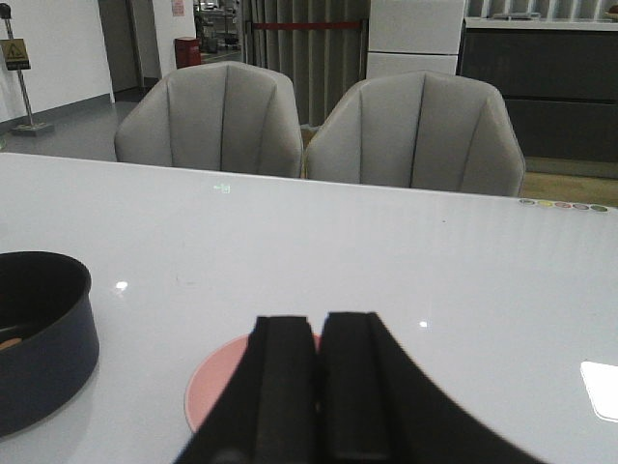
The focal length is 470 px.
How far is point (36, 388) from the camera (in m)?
0.380
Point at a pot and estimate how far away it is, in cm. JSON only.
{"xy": [38, 338], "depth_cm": 36.6}
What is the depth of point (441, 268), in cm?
62.7
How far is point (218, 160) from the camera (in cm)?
127.9
